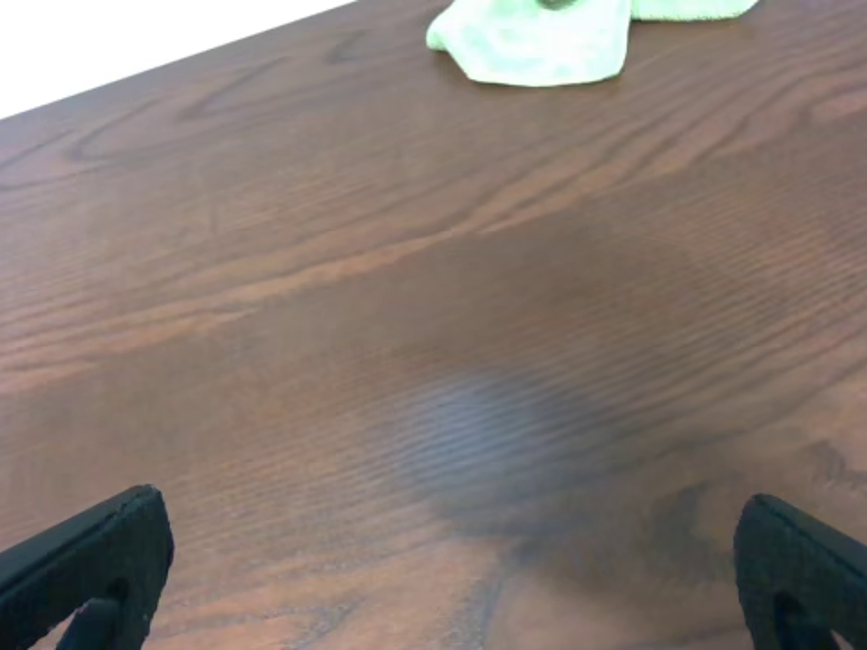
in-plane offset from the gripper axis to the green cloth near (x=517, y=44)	51 millimeters right / 80 millimeters up.
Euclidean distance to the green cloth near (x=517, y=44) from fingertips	430 millimeters.
